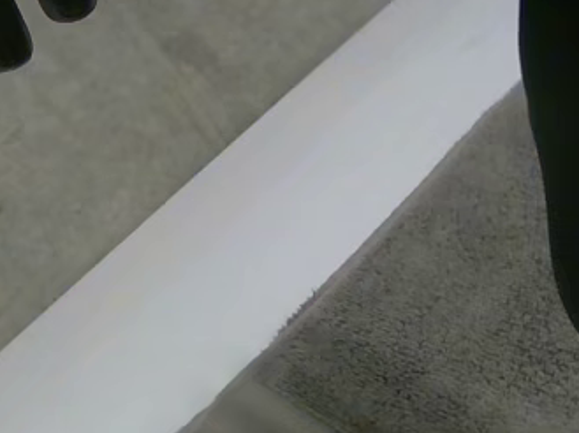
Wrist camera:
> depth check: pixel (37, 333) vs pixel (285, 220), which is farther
pixel (37, 333)
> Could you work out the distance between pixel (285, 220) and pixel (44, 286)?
11.6 in
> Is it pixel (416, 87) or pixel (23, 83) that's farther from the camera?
pixel (23, 83)
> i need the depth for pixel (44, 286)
25.9 in
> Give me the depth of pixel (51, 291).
26.0 in
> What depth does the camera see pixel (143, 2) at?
26.5 in
